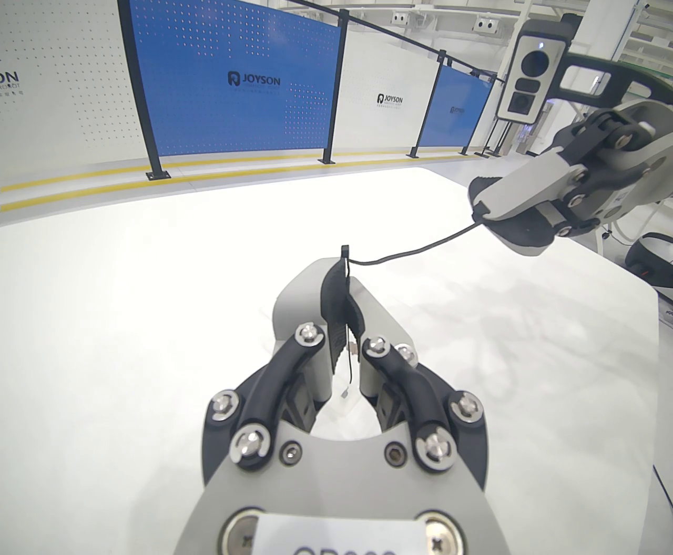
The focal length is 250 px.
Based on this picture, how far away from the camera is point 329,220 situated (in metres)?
0.40

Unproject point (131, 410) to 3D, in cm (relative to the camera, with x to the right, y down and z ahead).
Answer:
(-13.8, 8.7, 15.6)

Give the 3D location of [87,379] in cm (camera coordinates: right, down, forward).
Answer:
(-17.9, 7.2, 16.6)

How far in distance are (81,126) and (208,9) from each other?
105.3cm

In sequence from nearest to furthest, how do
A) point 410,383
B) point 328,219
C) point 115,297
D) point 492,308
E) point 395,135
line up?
1. point 410,383
2. point 115,297
3. point 492,308
4. point 328,219
5. point 395,135

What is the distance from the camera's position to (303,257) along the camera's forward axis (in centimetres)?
31.2

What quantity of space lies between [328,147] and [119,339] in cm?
281.0

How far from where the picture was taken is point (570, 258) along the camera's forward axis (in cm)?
41.6

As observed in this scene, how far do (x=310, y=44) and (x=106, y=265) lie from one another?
251.5cm

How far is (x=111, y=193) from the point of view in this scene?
1525 mm

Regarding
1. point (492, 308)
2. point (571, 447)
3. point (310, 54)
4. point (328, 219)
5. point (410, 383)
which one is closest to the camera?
point (410, 383)

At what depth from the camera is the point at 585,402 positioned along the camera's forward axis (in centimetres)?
21.2

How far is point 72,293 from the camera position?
22.1cm

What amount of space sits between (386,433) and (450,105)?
4214mm

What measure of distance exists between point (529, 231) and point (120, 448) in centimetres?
30.1

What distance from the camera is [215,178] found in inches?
77.53

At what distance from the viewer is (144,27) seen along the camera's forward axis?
1.28 metres

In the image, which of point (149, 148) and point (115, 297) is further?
point (149, 148)

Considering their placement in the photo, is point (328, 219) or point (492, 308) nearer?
point (492, 308)

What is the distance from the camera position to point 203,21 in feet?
4.65

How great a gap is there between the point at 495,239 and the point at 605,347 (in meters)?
0.22

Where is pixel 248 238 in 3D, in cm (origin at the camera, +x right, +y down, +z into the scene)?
(-12.0, -5.2, 32.8)

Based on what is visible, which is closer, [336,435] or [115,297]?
[336,435]
